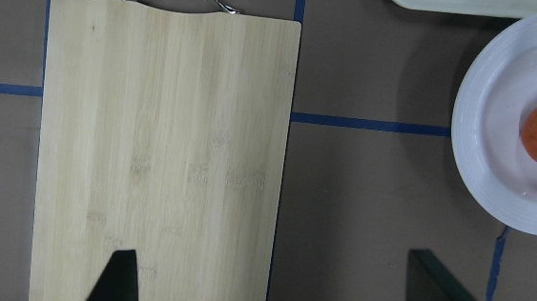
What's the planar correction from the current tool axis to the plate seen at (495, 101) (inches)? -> Right by 9.4 in, up by 1.1 in
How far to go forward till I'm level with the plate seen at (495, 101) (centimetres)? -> 27.5 cm
